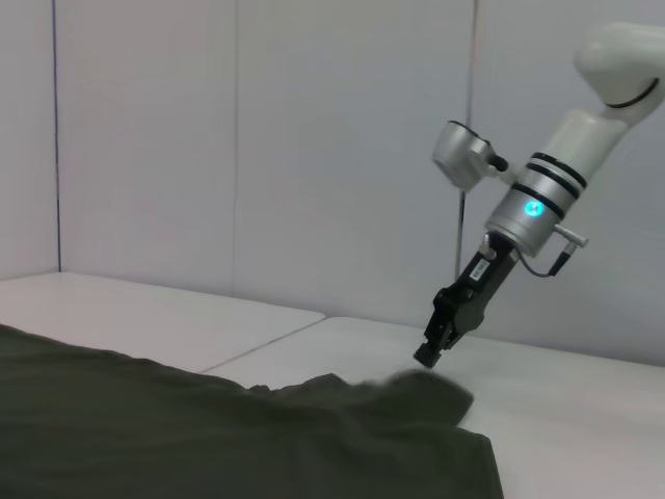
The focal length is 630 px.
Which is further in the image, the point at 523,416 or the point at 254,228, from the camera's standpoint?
the point at 254,228

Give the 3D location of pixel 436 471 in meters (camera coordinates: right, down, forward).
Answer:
(0.081, 0.158, 0.460)

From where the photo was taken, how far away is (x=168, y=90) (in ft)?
3.340

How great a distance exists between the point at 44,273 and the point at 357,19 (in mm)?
703

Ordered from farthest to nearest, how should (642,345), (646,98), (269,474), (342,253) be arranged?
(342,253) > (642,345) > (646,98) > (269,474)

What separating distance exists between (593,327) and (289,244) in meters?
0.440

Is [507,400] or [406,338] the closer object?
[507,400]

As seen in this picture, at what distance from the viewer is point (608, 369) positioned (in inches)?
29.31

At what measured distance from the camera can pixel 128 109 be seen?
3.465 ft

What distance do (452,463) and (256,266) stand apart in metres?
0.585

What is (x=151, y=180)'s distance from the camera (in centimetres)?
106.0

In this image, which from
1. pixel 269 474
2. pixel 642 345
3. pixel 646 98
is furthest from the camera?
pixel 642 345

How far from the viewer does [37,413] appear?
0.542 m

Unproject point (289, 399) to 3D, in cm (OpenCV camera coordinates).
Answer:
(-3.3, 13.4, 58.1)

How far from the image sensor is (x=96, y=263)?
113.5cm

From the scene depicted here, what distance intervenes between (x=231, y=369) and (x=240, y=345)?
0.085 metres

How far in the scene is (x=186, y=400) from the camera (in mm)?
579

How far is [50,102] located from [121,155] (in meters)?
0.162

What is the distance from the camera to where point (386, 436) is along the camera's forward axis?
507 mm

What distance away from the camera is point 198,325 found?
2.790 feet

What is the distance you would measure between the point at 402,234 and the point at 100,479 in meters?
0.551

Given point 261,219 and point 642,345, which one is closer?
point 642,345

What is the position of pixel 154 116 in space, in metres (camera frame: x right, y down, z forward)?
(-0.278, -0.222, 1.037)
